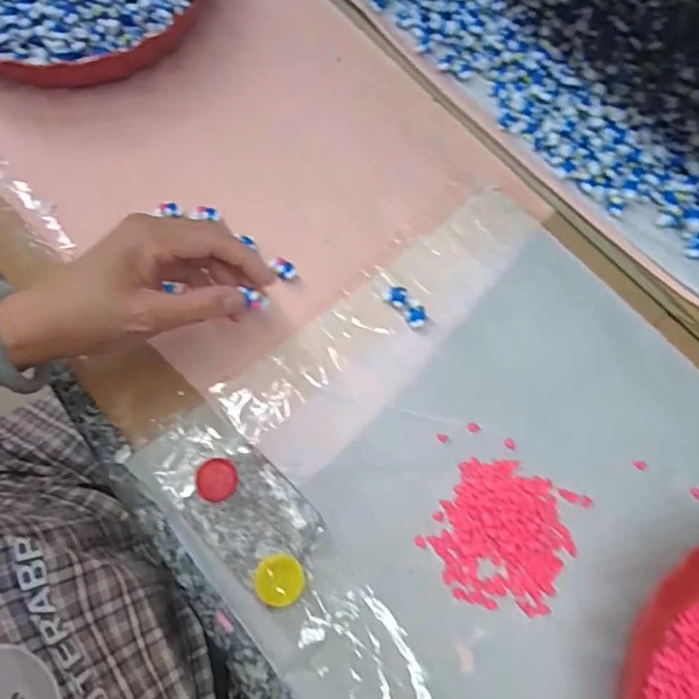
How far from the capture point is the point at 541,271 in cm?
43.5

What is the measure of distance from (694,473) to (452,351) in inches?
7.54

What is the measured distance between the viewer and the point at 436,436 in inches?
15.30

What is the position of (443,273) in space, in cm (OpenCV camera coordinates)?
(7.2, -5.8, 43.0)

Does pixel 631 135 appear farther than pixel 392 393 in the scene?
Yes

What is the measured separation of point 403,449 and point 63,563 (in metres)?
0.213

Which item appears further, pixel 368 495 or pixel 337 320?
pixel 337 320

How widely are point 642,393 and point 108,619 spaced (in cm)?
37.9

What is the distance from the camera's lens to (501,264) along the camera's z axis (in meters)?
0.434

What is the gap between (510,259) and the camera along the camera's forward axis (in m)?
0.436

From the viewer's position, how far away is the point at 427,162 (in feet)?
1.538

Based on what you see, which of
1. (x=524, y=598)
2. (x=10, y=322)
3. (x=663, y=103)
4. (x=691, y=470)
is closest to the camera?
(x=10, y=322)

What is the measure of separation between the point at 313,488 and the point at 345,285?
0.151 meters

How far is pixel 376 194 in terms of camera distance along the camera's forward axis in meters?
0.458

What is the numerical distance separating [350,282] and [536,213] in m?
0.169

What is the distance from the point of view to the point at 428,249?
0.438 metres

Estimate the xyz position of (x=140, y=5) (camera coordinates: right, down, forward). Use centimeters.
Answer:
(-16.8, -27.7, 45.1)

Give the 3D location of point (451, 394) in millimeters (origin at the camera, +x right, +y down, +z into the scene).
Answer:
(73, 32, 399)

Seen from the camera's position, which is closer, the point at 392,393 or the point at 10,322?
the point at 10,322

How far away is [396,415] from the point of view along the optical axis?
391mm

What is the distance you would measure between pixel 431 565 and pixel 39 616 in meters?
0.223

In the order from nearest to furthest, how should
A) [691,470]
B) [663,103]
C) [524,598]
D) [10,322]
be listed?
[10,322] < [524,598] < [691,470] < [663,103]

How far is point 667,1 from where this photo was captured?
0.441 metres
